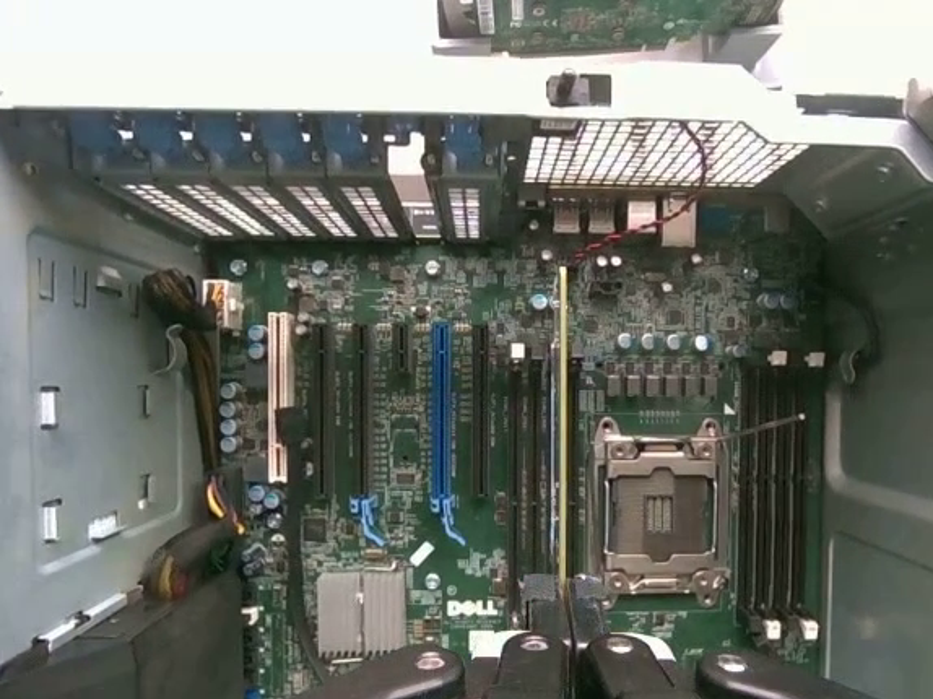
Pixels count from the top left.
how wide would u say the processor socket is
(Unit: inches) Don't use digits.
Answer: Three inches
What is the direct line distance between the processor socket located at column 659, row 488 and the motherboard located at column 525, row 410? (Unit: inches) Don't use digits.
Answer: Three inches
